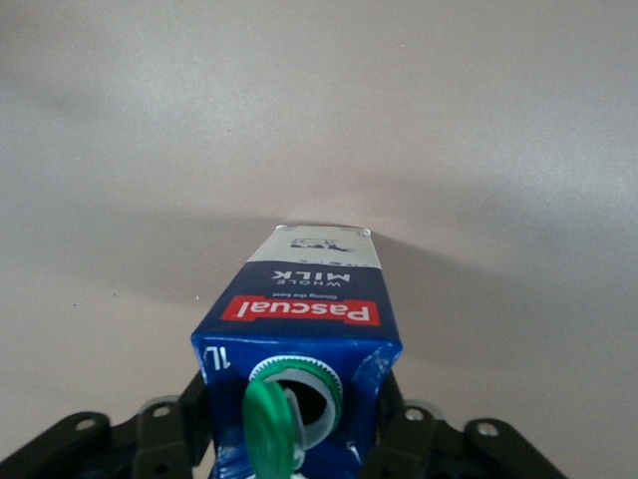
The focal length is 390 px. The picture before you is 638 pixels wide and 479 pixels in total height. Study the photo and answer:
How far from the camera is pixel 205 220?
312 millimetres

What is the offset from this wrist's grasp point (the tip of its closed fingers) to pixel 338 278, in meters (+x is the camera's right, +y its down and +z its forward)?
(0.018, -0.047, 0.009)

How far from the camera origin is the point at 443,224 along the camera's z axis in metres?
0.301

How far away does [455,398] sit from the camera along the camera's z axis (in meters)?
0.337

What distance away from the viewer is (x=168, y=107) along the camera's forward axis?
29.2 cm

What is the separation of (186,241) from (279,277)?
17.5 centimetres

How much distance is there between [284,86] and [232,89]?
0.128 feet

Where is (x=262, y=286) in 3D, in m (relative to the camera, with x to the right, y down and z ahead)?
(-0.024, 0.018, 0.159)

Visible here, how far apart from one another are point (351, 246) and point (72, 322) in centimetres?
27.1

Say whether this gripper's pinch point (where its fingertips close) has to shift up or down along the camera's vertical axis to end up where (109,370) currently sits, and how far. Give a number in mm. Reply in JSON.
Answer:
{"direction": "down", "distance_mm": 55}

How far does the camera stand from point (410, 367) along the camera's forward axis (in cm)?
33.2

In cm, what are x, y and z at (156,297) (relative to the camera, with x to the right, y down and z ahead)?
(-14.3, 4.7, 33.2)

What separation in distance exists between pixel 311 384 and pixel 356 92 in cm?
22.7

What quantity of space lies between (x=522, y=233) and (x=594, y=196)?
5.8cm

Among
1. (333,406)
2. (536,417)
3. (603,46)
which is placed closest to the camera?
(333,406)

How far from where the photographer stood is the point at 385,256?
310 millimetres

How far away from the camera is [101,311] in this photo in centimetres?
33.9

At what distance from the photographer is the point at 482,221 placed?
0.979ft

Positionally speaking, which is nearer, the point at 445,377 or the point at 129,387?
the point at 445,377

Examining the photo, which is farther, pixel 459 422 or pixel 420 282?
pixel 459 422

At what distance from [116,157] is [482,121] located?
0.927 feet

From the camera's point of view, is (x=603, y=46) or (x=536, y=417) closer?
(x=603, y=46)

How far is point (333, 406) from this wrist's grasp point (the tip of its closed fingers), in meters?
0.048

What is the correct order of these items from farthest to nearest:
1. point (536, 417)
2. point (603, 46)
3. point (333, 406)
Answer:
point (536, 417) → point (603, 46) → point (333, 406)

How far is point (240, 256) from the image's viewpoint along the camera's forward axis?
12.52 inches

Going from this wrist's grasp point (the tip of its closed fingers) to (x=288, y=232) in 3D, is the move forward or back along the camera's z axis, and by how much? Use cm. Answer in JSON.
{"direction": "forward", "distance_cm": 11.5}

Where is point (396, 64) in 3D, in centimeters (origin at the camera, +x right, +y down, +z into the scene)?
(5.3, -12.8, 27.5)
